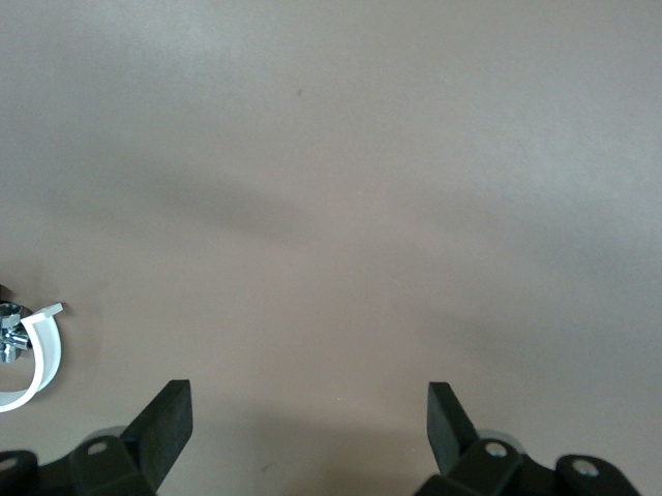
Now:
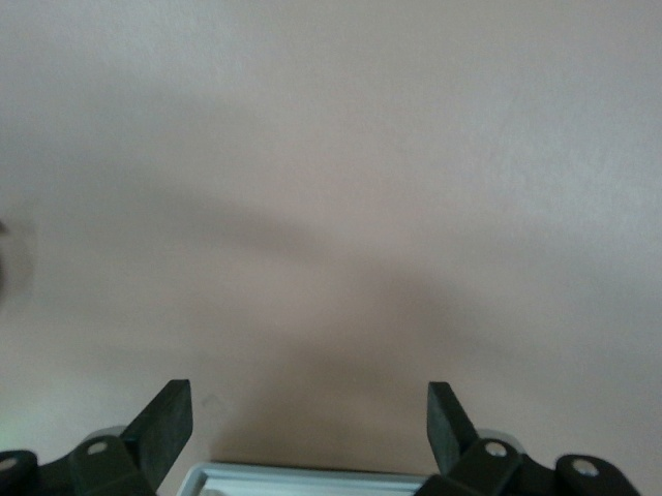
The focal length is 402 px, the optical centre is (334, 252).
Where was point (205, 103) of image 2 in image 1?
[274, 197]
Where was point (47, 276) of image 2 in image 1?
[112, 354]
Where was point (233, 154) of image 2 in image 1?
[300, 245]
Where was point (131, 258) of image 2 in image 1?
[196, 339]
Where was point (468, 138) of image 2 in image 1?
[534, 231]
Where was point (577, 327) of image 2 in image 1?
[634, 402]
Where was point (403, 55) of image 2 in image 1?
[475, 154]
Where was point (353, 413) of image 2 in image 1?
[410, 478]
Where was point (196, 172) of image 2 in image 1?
[262, 260]
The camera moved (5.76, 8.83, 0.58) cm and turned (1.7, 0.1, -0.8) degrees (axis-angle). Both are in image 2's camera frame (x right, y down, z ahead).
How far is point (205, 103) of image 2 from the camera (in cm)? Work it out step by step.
Match in image 1: (274, 197)
Lens distortion: small
Without the rotation = (274, 197) rotated by (-1.7, -0.1, 0.8) degrees = (274, 208)
Disparity in y = 208 - 103 = 105 px
Pixels from centre = 208 - 252 = -44 px
Depth = (focal length * move down - pixels from centre * move ahead) / disparity = (402 * 8.83 - (-44) * 0.58) / 105 = (3549.66 - (-25.52)) / 105 = 3575.18 / 105 = 34.0 cm
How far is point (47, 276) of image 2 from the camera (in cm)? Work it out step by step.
Match in image 1: (112, 354)
Lens distortion: small
Without the rotation = (112, 354) rotated by (-1.7, -0.1, 0.8) degrees = (108, 364)
Disparity in y = 364 - 276 = 88 px
Pixels from centre = 364 - 252 = 112 px
Depth = (focal length * move down - pixels from centre * move ahead) / disparity = (402 * 8.83 - 112 * 0.58) / 88 = (3549.66 - 64.96) / 88 = 3484.7 / 88 = 39.6 cm
